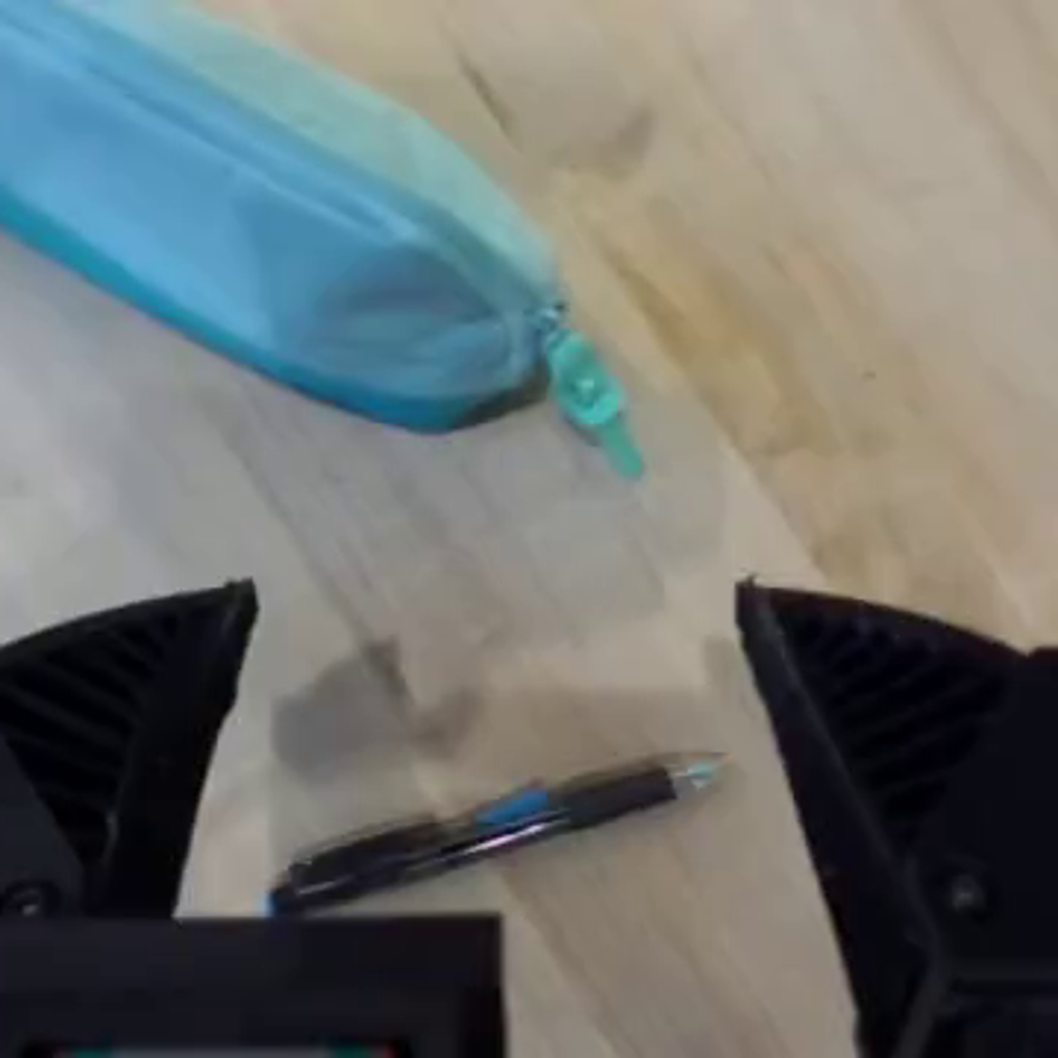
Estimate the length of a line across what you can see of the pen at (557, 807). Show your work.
Actual span ≈ 14.5 cm
Endpoints: (270, 890), (722, 761)
Span in pixels = √((722 − 270)² + (890 − 761)²) = 470 px
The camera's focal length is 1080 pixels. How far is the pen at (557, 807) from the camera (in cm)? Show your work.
Distance = focal length × actual span / span in pixels = 1080 × 14.5 / 470 = 33.3 cm
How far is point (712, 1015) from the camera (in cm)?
33.0
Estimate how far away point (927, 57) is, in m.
0.36
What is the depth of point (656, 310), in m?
0.35
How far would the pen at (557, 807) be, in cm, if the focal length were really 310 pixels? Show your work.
Distance = focal length × actual span / span in pixels = 310 × 14.5 / 470 = 9.6 cm
